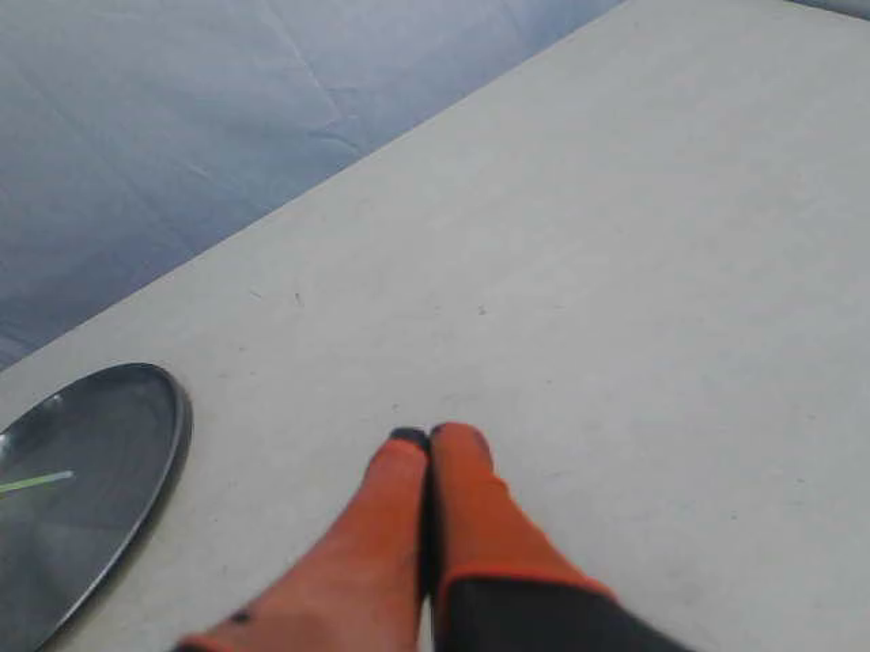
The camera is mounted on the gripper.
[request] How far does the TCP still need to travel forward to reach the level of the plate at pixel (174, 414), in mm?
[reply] 324
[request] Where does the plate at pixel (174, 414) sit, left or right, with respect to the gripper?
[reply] left
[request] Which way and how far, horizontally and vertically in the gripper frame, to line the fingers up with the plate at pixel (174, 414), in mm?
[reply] 181 left / 173 down
